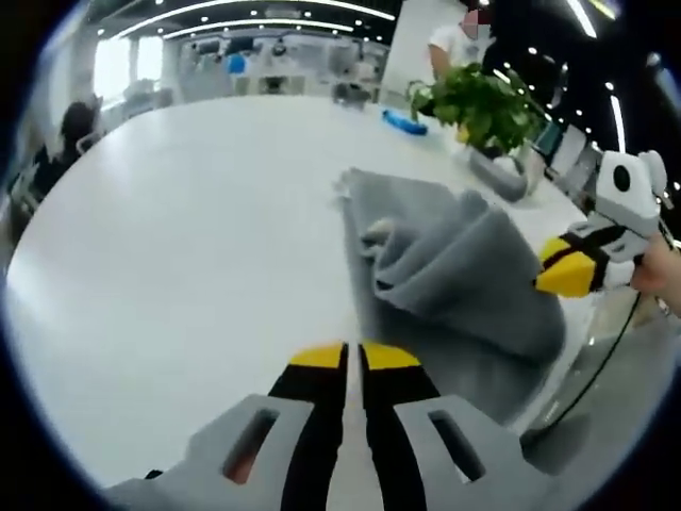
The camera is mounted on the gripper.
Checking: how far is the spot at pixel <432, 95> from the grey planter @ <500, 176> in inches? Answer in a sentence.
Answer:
That's roughly 11.4 inches.
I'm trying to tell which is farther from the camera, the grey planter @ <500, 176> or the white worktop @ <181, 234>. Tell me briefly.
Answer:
the grey planter
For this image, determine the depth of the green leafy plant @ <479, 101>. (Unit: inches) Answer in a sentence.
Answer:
It's 15.8 inches away.
